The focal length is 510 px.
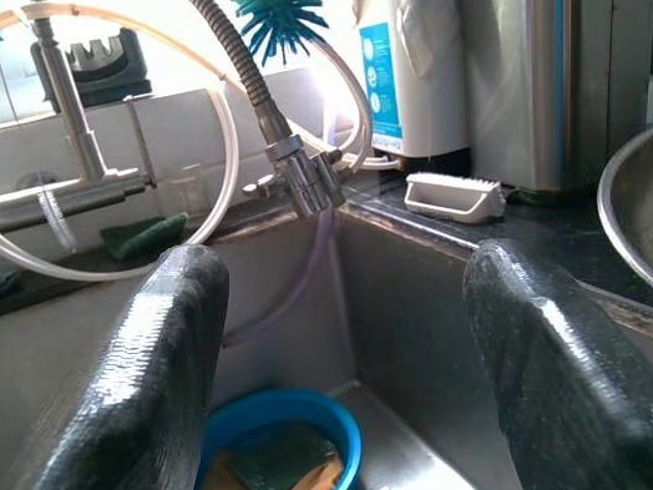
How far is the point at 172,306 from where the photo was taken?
2.80 inches

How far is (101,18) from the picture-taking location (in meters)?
0.365

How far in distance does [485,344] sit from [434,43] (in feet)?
1.129

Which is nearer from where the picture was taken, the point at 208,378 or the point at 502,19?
the point at 208,378

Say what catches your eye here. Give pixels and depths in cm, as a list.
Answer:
- blue bowl (269, 473): 43.2 cm

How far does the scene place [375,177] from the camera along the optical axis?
478 mm

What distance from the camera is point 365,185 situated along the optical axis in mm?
470

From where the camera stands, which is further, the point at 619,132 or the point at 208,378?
the point at 619,132

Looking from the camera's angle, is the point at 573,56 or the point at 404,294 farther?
the point at 404,294

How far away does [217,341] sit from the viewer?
0.093 metres

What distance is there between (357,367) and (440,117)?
0.892ft

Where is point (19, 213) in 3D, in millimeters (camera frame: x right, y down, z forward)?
(-240, -24, 377)

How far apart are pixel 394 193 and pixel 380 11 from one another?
15.2 cm

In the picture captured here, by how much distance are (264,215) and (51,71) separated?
0.211 meters

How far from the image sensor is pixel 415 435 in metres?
0.462

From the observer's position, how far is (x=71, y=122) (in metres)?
0.387

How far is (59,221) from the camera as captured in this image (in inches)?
14.41

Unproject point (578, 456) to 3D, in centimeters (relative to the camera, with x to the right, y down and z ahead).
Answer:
(3.2, 2.7, 6.3)
